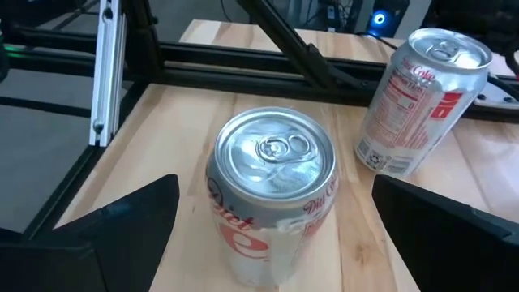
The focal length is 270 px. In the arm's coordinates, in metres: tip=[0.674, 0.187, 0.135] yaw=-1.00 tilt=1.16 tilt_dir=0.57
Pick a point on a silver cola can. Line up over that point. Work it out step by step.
Silver cola can: pixel (272, 191)
Spot straight below the gripper: (283, 188)
Gap right in the image ≈ -0.005 m
Gap up in the image ≈ -0.003 m
Image right, in the arm's axes = (cos(yaw), sin(yaw)) = (cos(-1.00), sin(-1.00)) = (0.540, -0.841)
Image up, in the arm's axes = (-sin(yaw), cos(yaw)) = (0.841, 0.540)
Move = gap right · image right + gap up · image up = -0.005 · (0.540, -0.841) + (-0.003) · (0.841, 0.540) = (-0.005, 0.003) m
Target = tip + move = (0.674, 0.187) + (-0.005, 0.003) = (0.669, 0.190) m
Distance to move = √((-0.005)² + 0.003²) = 0.006 m
Lined up to begin with (within 0.02 m)? 0.006 < 0.02, so yes
